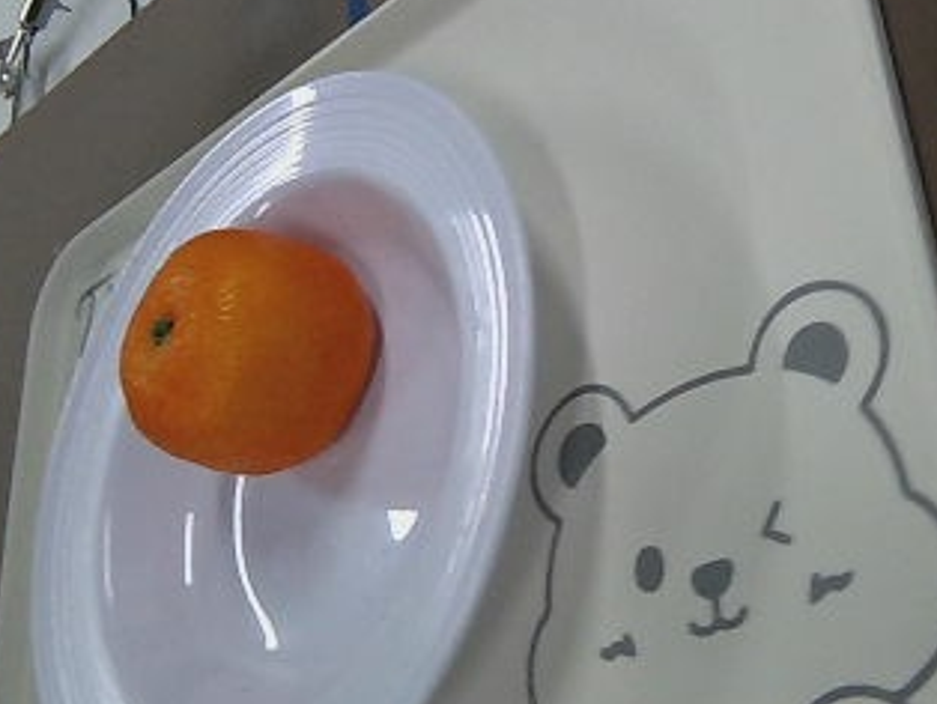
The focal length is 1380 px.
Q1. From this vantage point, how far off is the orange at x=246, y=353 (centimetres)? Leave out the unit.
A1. 38.0

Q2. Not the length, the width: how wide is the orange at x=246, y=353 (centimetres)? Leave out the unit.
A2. 6.9

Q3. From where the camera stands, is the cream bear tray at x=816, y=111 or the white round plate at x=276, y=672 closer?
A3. cream bear tray

